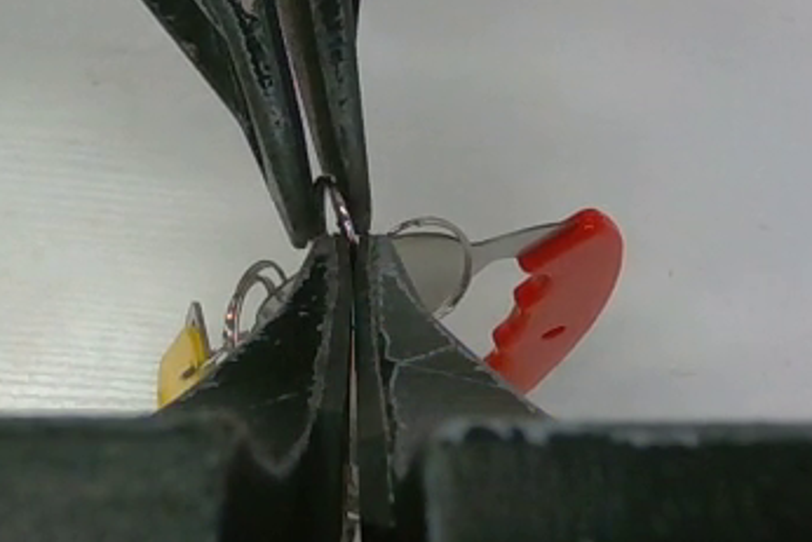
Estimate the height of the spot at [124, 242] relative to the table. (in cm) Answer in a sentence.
Its height is 0.0 centimeters.

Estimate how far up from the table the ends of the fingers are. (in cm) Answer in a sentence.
The tips are 17.1 centimeters up.

